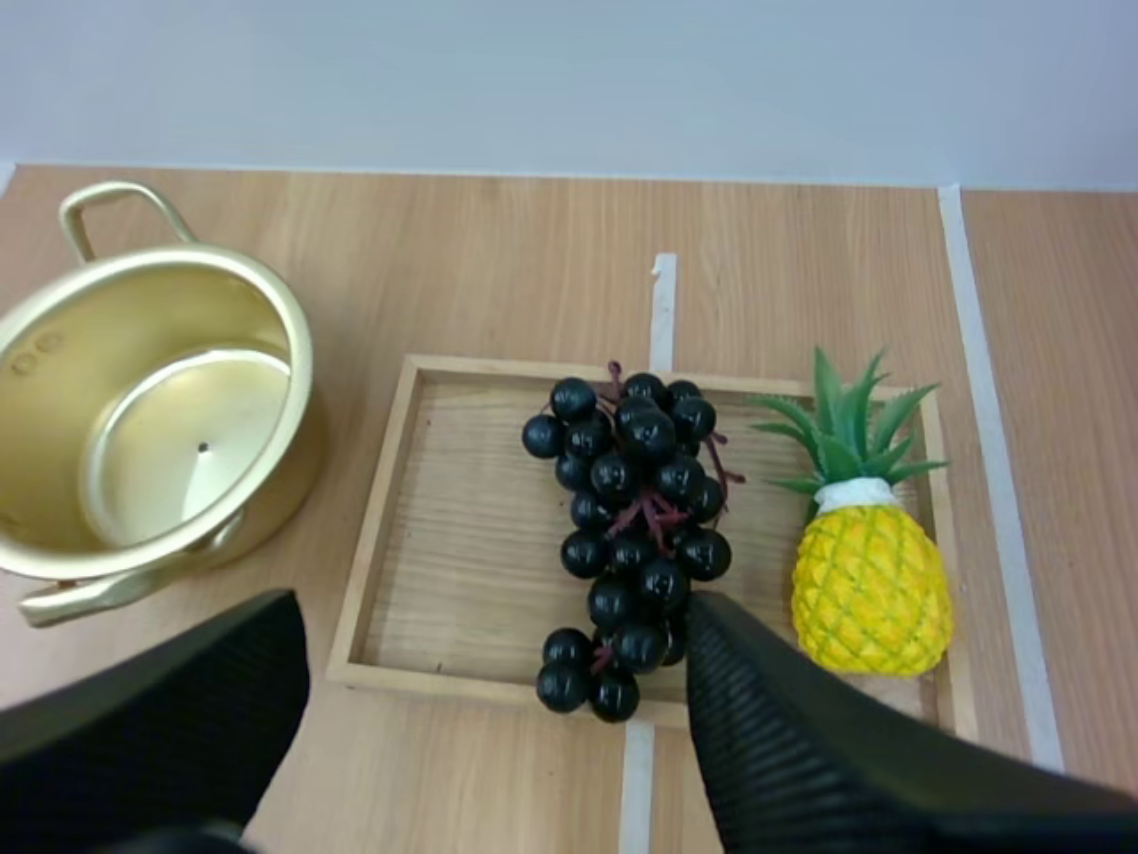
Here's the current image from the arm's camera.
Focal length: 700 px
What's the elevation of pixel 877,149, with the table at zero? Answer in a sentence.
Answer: It's 2.7 cm up.
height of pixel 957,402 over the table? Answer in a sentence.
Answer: Its height is 0.0 cm.
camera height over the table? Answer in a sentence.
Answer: The camera is at 32.3 cm.
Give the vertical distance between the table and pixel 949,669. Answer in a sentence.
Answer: Its height is 2.3 cm.
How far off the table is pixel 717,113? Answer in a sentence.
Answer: It's 4.9 cm up.
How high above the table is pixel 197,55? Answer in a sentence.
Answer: Its height is 8.4 cm.
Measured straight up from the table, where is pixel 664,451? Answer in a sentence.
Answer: Its height is 6.7 cm.
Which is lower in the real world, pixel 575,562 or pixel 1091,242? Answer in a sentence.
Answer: It's pixel 1091,242.
